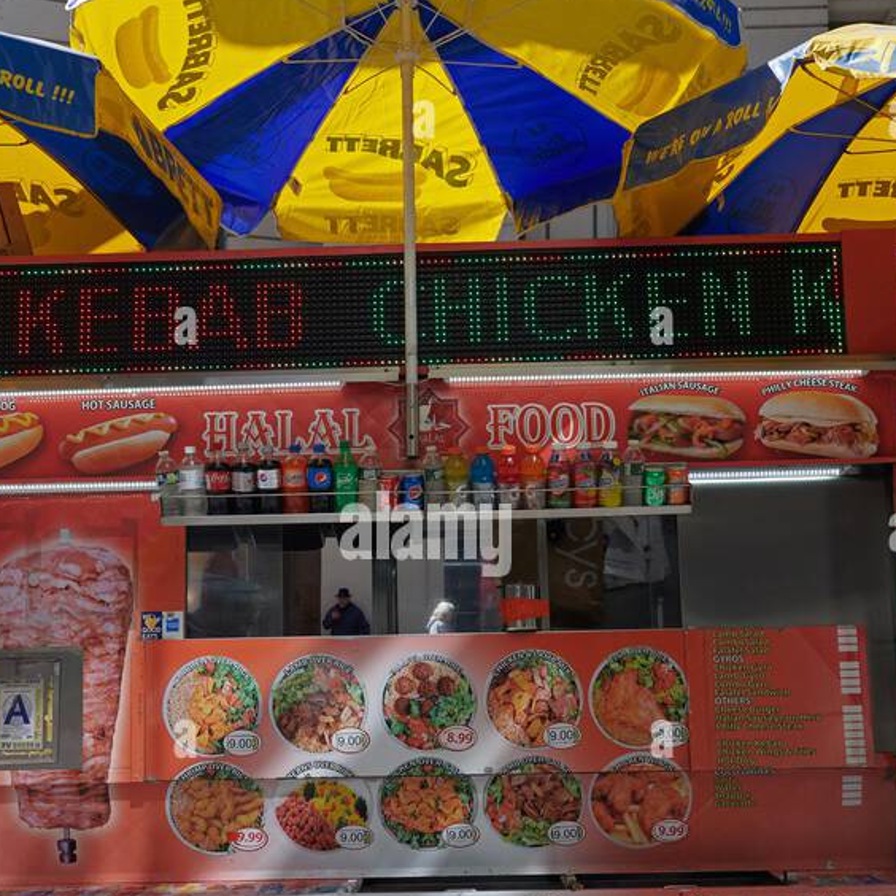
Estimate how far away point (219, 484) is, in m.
4.367
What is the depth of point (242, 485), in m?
4.336
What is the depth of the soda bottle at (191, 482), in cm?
435.5
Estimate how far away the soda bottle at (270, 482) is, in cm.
431.2
